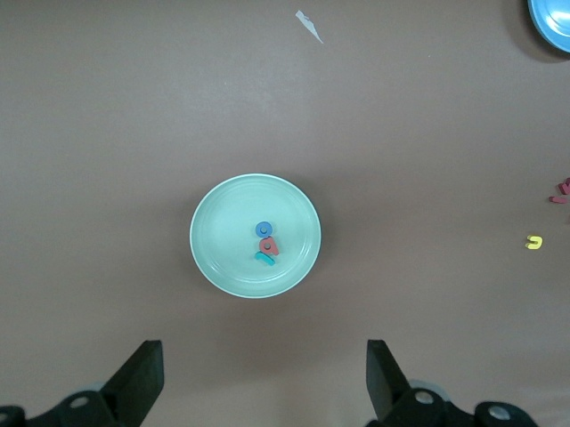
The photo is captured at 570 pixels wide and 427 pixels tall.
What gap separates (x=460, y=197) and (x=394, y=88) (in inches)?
8.22

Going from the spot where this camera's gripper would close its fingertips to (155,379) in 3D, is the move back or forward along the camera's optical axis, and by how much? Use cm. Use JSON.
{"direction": "back", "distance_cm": 2.2}

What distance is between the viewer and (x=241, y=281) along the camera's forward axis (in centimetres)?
55.3

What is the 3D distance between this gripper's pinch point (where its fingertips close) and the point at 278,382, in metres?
0.510

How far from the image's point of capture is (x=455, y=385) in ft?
2.158

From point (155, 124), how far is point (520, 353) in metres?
0.767

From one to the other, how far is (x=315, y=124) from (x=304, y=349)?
0.382 metres

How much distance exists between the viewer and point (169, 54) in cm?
47.6

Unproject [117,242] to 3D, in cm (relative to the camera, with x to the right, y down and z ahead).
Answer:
(-26.4, 3.9, 53.1)

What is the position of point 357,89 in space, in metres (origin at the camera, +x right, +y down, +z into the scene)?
(0.104, -0.191, 0.512)

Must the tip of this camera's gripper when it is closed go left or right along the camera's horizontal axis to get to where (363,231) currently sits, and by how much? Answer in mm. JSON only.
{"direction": "right", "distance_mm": 135}

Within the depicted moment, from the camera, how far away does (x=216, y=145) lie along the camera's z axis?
0.512m

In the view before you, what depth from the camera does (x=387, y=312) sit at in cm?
60.5

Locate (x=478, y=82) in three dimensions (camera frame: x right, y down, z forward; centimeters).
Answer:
(29.4, -20.8, 52.6)

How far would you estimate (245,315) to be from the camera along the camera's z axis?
1.903 ft

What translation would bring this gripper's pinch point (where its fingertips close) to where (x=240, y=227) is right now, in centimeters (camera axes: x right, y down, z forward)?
(-6.4, -4.7, 37.5)

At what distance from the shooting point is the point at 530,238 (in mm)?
593

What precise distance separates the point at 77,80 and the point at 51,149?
0.106 meters

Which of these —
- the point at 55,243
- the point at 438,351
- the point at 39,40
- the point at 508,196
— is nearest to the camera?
the point at 39,40

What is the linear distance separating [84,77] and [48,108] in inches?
2.61

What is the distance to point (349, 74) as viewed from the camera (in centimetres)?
50.6

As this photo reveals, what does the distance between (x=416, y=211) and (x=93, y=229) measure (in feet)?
1.676

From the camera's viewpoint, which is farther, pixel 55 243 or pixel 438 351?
pixel 438 351

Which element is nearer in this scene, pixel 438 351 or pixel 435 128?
pixel 435 128

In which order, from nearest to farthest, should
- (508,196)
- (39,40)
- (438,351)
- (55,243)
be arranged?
1. (39,40)
2. (55,243)
3. (508,196)
4. (438,351)

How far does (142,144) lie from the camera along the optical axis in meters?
0.501

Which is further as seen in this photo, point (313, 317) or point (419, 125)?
point (313, 317)
